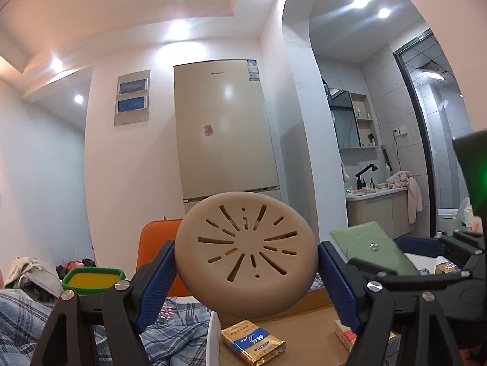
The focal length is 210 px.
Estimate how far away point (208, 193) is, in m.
1.082
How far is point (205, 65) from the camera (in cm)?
111.9
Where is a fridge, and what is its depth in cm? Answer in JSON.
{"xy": [225, 152], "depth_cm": 111.2}
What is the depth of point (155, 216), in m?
1.499
